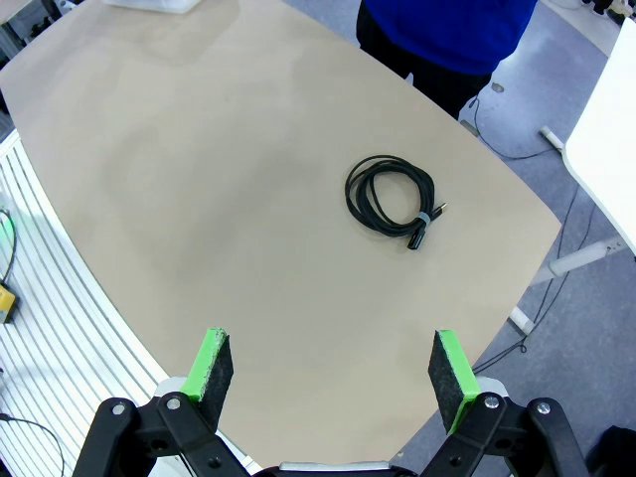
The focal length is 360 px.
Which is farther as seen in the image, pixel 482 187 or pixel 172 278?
pixel 482 187

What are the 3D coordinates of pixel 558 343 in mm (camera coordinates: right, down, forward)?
(1077, 434, 1318)

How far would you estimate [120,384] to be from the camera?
1.816ft

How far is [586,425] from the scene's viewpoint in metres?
1.217

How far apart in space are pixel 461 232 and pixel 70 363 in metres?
0.741

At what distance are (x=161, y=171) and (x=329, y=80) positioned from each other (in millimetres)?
318

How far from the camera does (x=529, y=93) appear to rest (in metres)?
1.720

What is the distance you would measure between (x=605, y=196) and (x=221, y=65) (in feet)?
2.602

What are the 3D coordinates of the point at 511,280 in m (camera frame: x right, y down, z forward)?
(0.294, 0.052, 0.493)

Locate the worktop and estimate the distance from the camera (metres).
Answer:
[200,178], 0.514 metres

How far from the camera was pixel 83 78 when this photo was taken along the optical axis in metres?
0.569

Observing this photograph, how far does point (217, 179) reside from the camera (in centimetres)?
51.5

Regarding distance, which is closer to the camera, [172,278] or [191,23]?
[172,278]

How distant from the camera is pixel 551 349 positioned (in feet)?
4.297

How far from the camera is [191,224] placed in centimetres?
49.4

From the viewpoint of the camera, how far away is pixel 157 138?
532 millimetres

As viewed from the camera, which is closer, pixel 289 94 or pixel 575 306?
pixel 289 94

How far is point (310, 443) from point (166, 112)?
558 millimetres
